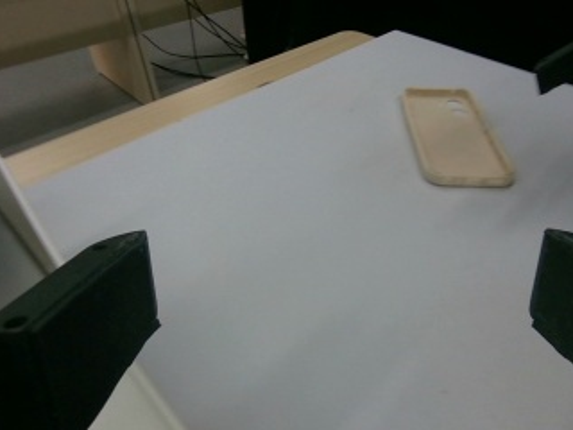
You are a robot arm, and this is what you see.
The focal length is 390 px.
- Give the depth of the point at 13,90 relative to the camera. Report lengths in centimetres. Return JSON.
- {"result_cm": 199.5}
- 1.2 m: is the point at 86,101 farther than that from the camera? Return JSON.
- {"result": true}
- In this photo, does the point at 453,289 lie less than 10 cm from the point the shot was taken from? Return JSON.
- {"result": false}
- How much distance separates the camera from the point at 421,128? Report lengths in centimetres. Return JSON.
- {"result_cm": 41.0}
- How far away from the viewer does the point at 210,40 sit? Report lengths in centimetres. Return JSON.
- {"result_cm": 219.4}
